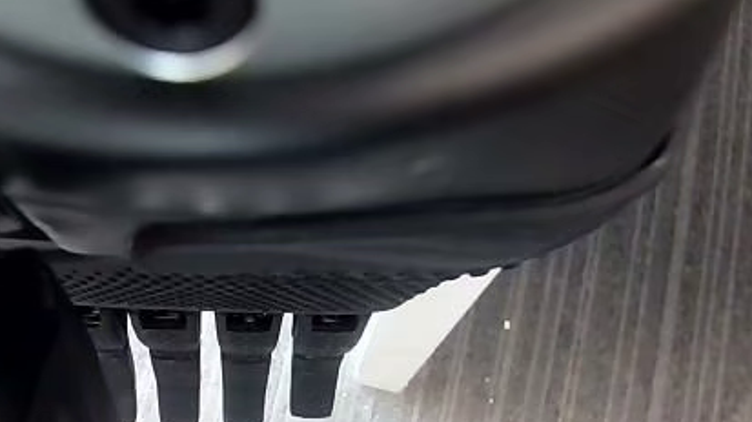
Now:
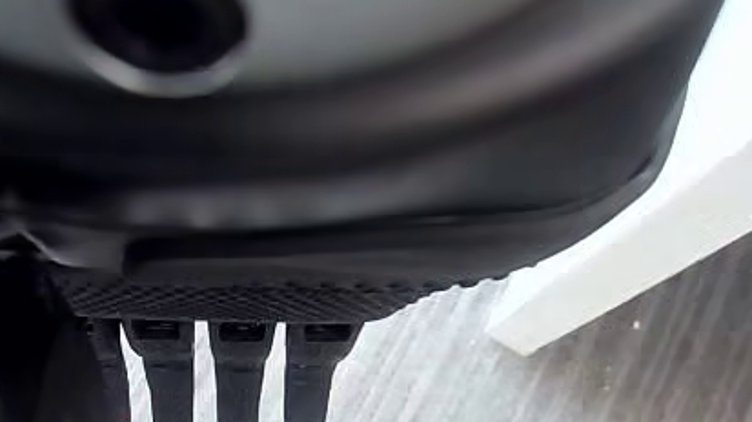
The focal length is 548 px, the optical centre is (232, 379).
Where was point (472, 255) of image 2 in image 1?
on the gripper
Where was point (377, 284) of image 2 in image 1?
on the gripper
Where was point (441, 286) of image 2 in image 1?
on the gripper
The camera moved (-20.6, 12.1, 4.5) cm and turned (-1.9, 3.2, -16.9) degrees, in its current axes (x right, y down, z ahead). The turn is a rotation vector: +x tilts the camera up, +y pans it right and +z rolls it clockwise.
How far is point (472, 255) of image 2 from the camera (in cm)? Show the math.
Match in image 1: it moves with the camera, so can't triangulate
Estimated depth ≈ 6.8 cm
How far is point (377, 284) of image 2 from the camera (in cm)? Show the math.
Match in image 1: it moves with the camera, so can't triangulate
Estimated depth ≈ 7.9 cm
